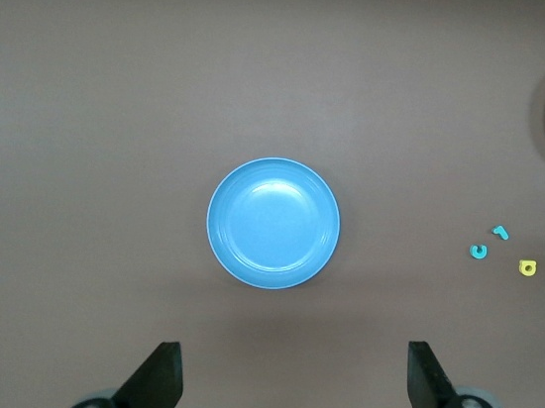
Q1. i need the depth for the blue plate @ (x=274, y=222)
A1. The distance between the lens and the blue plate @ (x=274, y=222) is 59.2 cm.

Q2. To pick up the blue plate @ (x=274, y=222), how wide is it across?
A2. From the image, the width of the blue plate @ (x=274, y=222) is estimated at 20.0 cm.

